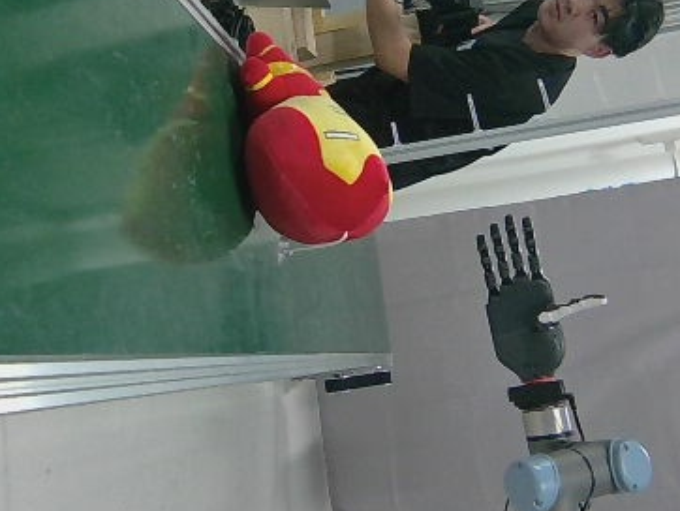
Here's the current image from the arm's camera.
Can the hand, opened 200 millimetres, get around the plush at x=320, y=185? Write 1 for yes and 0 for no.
1
